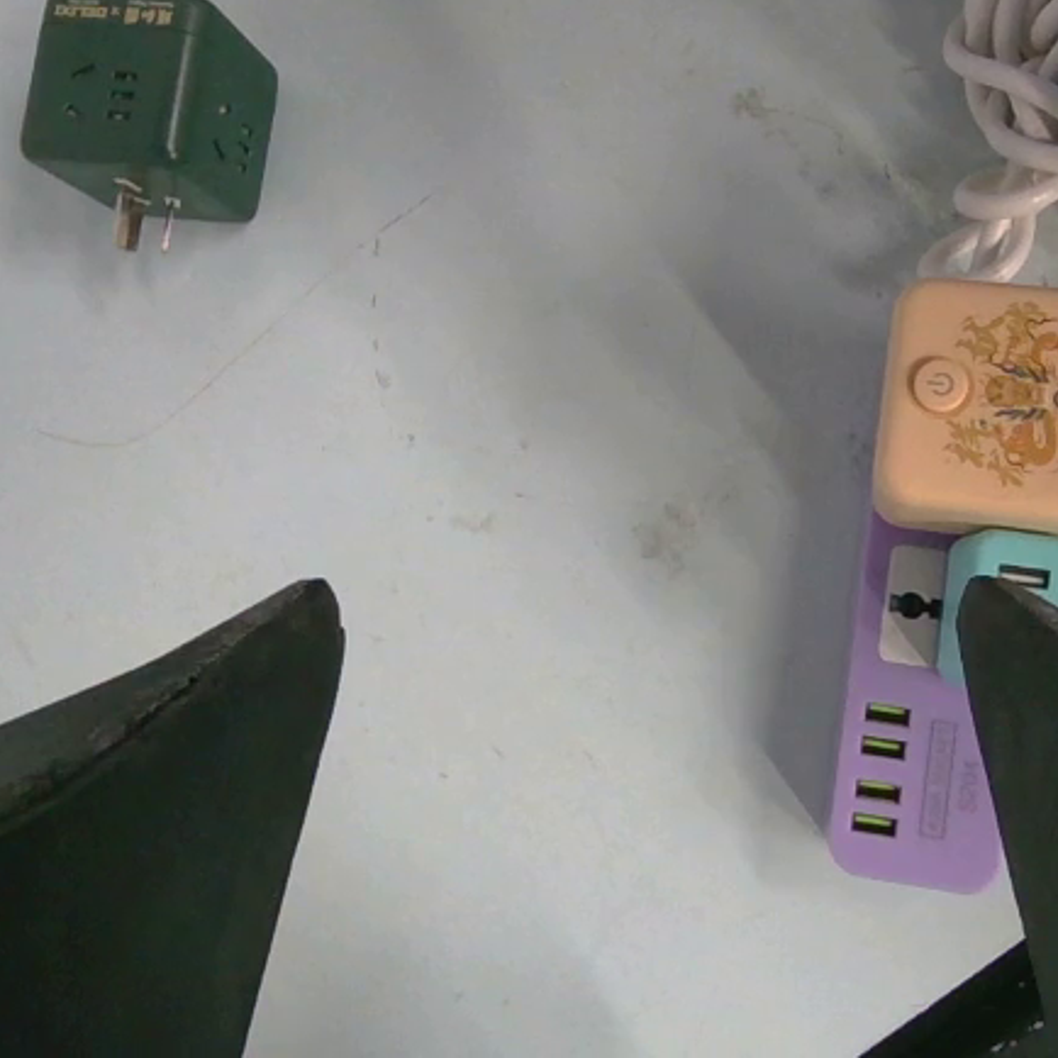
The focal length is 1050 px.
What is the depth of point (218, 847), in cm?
10.7
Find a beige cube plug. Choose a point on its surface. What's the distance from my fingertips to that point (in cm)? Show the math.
Where the fingertips would meet: pixel (648, 600), depth ≈ 14.9 cm
Beige cube plug: pixel (1012, 357), depth ≈ 24.7 cm
Ahead = object depth - fingertip depth = 24.7 - 14.9 = 9.8 cm
Right of the fingertips ≈ 8.4 cm
Down from the fingertips ≈ -4.6 cm
Straight-line distance = √(ahead² + right² + down²) = √(9.8² + 8.4² + (-4.6)²) = 13.7 cm
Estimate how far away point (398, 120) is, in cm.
36.9
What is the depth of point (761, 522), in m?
0.34
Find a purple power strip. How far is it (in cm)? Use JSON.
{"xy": [912, 813], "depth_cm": 29.5}
